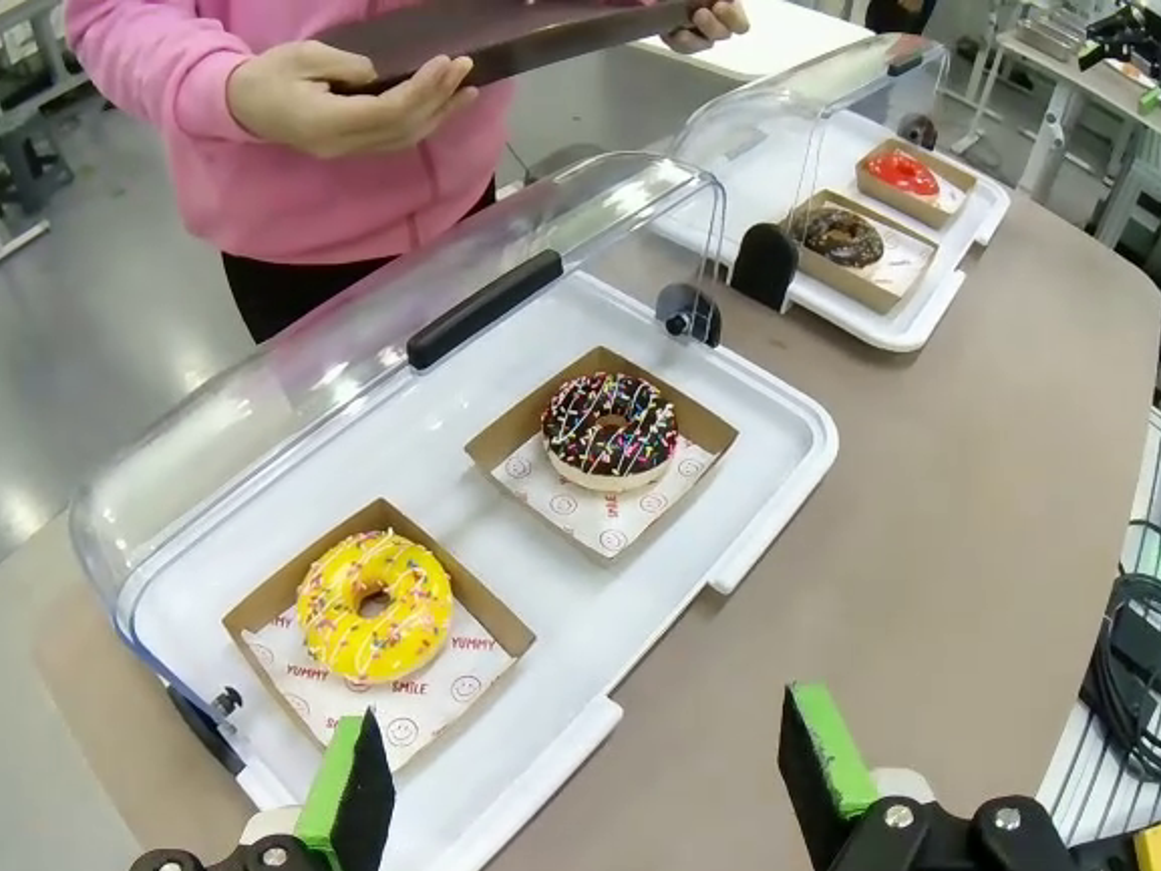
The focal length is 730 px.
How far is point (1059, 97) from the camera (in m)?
1.470
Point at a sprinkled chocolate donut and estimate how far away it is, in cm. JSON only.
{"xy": [842, 236], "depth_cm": 65.7}
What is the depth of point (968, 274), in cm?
68.7
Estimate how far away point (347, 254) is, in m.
0.706
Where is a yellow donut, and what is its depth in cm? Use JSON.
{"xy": [383, 648], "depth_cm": 39.5}
